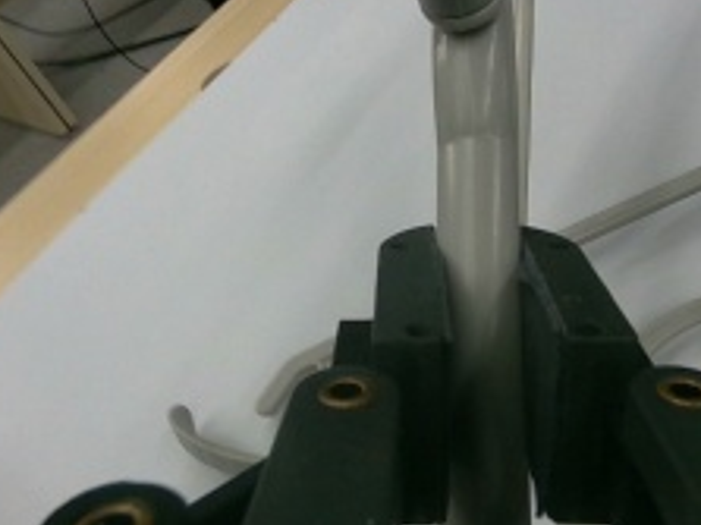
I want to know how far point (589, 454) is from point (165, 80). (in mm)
510
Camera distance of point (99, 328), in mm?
361
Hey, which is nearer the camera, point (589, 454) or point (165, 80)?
point (589, 454)
